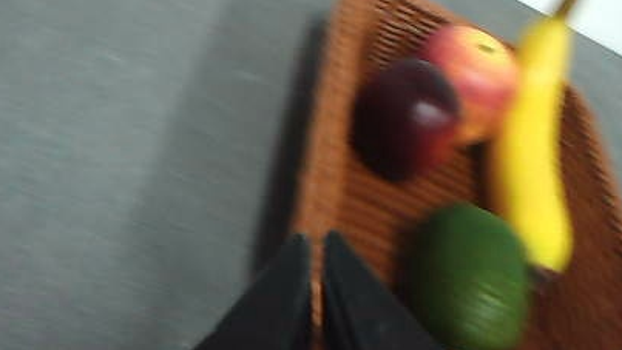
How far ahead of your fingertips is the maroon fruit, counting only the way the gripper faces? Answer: 23.6cm.
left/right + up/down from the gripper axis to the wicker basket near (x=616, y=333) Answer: Right by 14.4cm, down by 16.1cm.
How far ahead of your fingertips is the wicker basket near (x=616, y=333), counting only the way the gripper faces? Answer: 17.2cm.
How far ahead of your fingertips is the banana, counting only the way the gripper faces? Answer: 27.6cm.
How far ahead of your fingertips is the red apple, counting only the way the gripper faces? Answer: 28.4cm.
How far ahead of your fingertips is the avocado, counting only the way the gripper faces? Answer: 14.9cm.
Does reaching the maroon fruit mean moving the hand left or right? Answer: Right.
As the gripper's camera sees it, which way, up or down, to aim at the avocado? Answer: Down.
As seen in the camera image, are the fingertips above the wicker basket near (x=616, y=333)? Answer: Yes.
